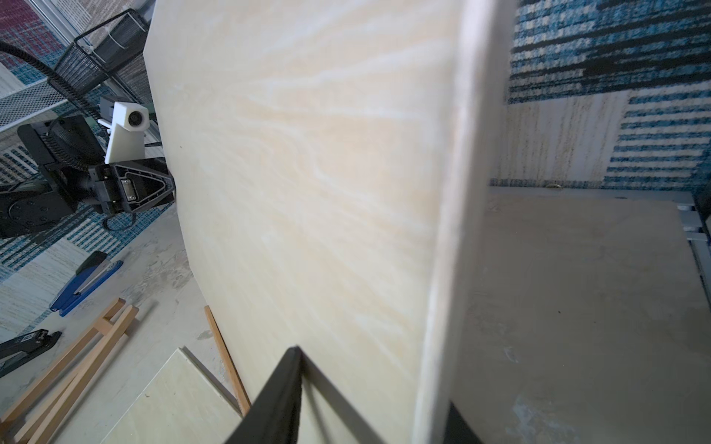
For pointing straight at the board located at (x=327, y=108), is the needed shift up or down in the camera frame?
up

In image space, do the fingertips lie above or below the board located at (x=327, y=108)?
below

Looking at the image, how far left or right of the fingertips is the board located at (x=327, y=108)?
left by 0.6 cm

